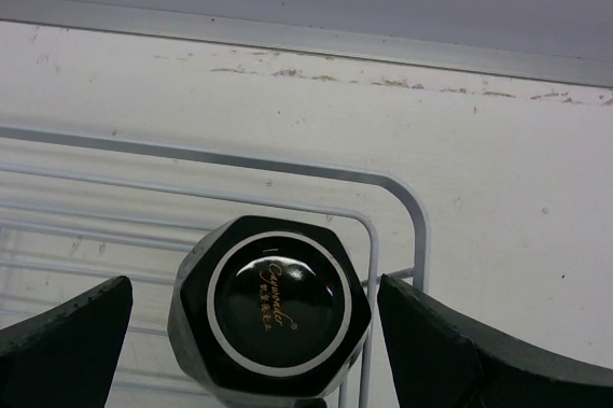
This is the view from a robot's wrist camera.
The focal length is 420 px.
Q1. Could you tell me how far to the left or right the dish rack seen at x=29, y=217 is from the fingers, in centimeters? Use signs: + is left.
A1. +14.5

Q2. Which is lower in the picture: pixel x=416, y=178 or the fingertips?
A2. the fingertips

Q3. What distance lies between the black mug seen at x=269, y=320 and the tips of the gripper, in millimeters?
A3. 19

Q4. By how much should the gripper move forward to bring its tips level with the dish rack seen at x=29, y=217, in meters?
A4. 0.104

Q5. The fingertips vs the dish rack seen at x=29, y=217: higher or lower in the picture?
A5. lower

